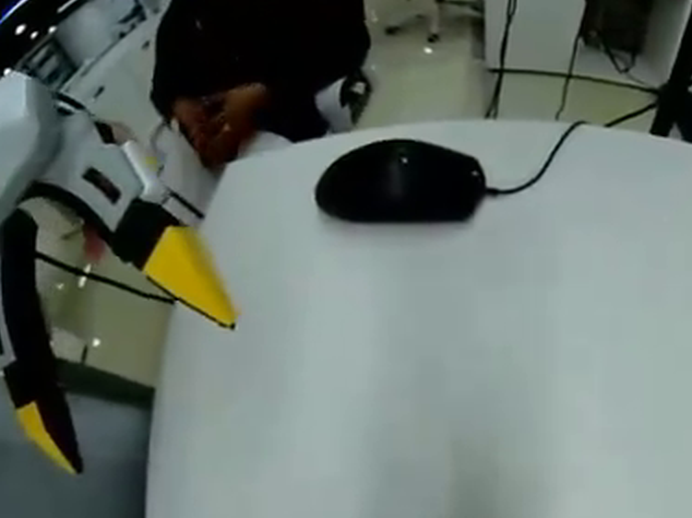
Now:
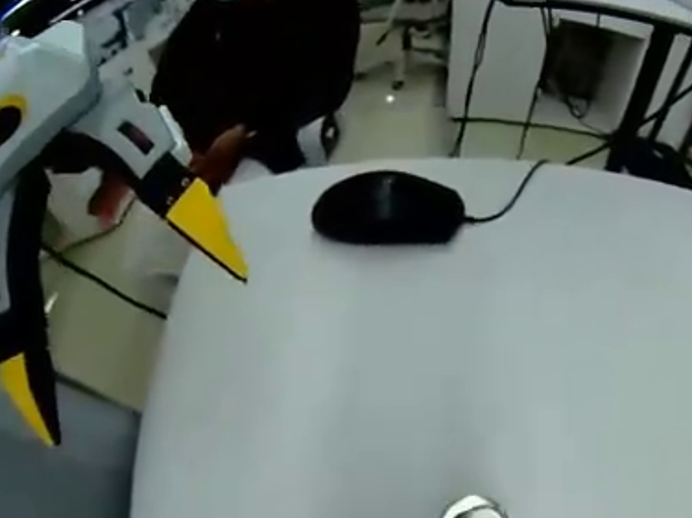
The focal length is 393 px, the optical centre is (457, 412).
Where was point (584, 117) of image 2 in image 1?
[629, 70]
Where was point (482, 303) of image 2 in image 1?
[504, 292]
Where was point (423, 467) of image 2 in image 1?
[431, 481]
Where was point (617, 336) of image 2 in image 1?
[657, 334]
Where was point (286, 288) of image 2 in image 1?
[292, 277]
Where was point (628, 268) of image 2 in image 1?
[674, 251]
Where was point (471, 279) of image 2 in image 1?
[493, 263]
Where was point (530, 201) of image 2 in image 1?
[563, 170]
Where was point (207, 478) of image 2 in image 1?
[217, 481]
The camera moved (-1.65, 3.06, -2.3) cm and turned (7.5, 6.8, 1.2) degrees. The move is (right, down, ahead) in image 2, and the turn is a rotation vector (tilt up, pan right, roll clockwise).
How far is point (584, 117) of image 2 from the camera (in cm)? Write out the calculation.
Same point in image 1: (629, 70)
Lens distortion: too large to triangulate
Estimated depth ~ 145.2 cm
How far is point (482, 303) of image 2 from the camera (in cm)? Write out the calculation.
Same point in image 1: (504, 292)
Lens distortion: small
With the camera's turn undone = (504, 292) rotated by (-7.5, -6.8, -1.2) degrees = (454, 347)
Parallax in y = 347 - 303 = 44 px
Pixels from centre = 347 - 412 = -65 px
Depth = (focal length * move down - pixels from centre * move ahead) / parallax = (393 * 3.06 - (-65) * (-2.3)) / 44 = (1202.58 - 149.5) / 44 = 1053.08 / 44 = 23.9 cm
